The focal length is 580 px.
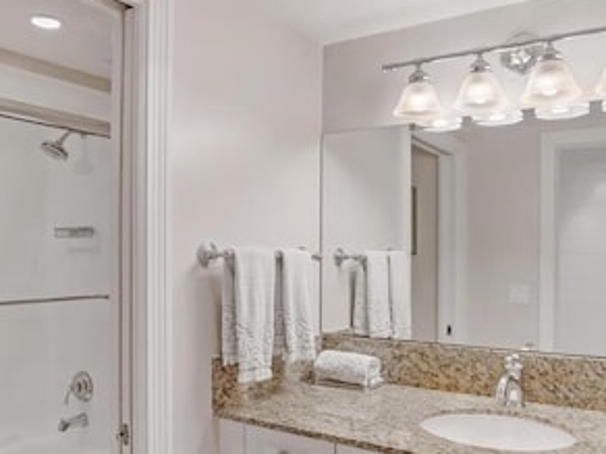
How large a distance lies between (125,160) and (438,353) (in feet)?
4.07

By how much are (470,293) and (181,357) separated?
102 centimetres

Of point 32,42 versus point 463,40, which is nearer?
point 463,40

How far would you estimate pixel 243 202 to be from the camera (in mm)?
1962

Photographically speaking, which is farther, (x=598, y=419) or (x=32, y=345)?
(x=32, y=345)

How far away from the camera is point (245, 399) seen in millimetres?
1861

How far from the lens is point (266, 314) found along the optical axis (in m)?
1.83

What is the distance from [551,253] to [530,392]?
1.53 ft

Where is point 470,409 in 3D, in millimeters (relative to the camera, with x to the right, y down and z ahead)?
(538, 589, 1809)

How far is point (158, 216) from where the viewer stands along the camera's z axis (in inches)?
64.8

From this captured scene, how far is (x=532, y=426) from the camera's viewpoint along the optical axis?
1.68 m

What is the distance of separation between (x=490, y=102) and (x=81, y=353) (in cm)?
246

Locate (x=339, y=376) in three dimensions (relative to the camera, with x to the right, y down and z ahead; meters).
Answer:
(0.13, 0.54, 2.03)

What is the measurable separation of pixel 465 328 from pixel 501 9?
1091mm

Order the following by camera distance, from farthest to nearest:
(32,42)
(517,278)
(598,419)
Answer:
(32,42) > (517,278) > (598,419)

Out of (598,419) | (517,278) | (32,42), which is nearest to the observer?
(598,419)

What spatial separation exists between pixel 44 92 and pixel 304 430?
2.13 meters

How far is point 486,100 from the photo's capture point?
1.91 metres

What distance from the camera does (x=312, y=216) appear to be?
2.29 meters

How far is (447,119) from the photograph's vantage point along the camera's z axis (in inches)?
81.2

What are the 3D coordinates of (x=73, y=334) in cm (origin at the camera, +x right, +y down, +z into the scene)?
(-123, 59, 315)

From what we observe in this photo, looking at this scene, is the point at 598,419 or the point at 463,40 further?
the point at 463,40

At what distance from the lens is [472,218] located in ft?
6.79
